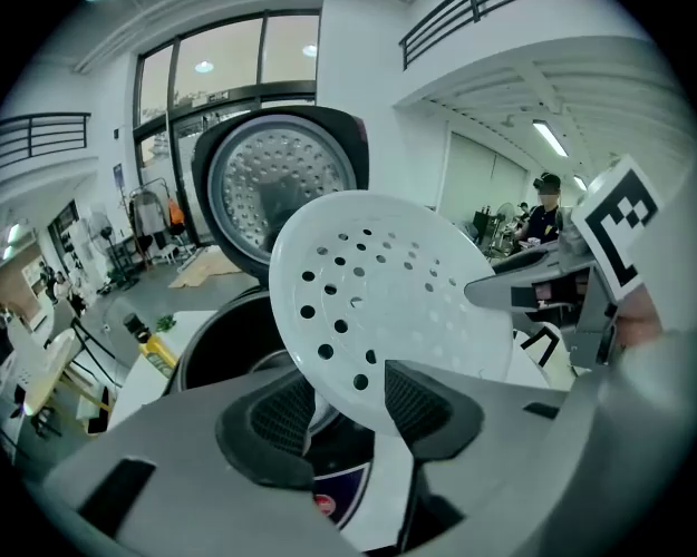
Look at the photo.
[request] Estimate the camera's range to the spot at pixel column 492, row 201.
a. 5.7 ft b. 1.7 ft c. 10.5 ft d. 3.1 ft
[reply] c
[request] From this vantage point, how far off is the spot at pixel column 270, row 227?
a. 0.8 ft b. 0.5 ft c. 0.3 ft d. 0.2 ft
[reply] a
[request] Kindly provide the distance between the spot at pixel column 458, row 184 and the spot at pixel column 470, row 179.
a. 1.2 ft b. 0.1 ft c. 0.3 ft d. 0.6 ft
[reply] a
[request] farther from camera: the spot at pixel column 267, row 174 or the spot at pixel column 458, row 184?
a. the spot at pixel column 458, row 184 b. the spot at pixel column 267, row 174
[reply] a
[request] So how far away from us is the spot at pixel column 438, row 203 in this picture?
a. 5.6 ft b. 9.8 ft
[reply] b
